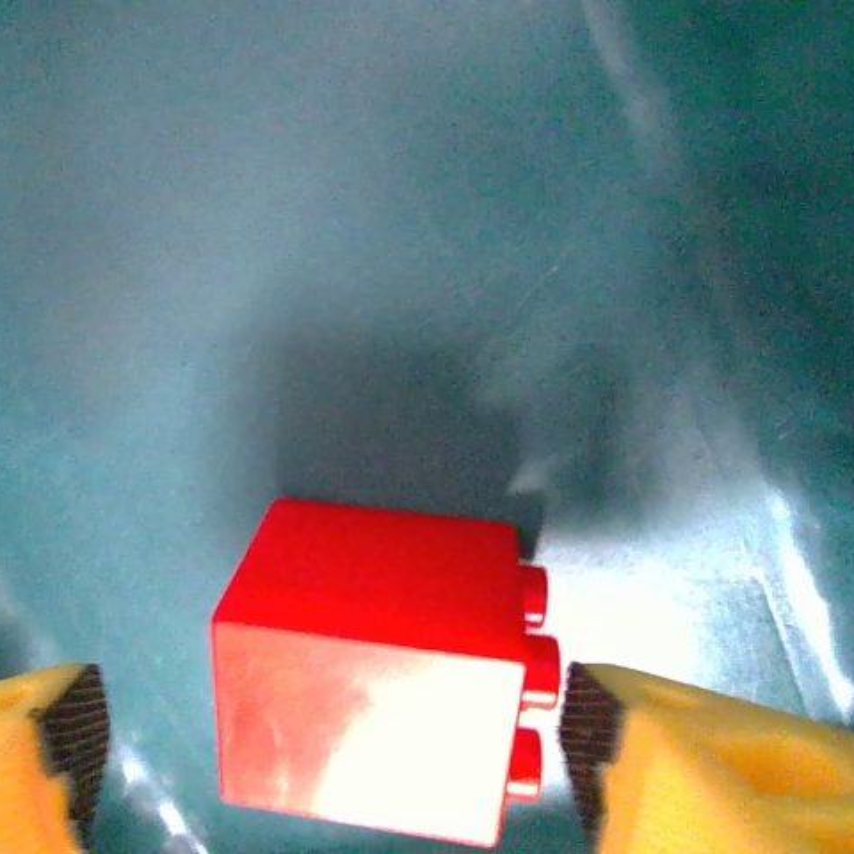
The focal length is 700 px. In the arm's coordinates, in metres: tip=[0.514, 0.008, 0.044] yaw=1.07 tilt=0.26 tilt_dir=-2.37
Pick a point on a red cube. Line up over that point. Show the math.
Red cube: at (379, 666)
Spot straight below the gripper: (336, 698)
Error right in the image ~ 0.007 m
Error up in the image ~ 0.011 m
Image right, in the arm's axes = (cos(yaw), sin(yaw)) = (cos(1.07), sin(1.07)) = (0.480, 0.877)
Image up, in the arm's axes = (-sin(yaw), cos(yaw)) = (-0.877, 0.480)
Move = error right * image right + error up * image up = 0.007 * (0.480, 0.877) + 0.011 * (-0.877, 0.480) = (-0.006, 0.011) m
New position = tip + move = (0.514, 0.008) + (-0.006, 0.011) = (0.508, 0.019) m
Length of the move = sqrt((-0.006)**2 + 0.011**2) = 0.013 m
Already lined up (within 0.02 m)? 0.013 < 0.02, so yes
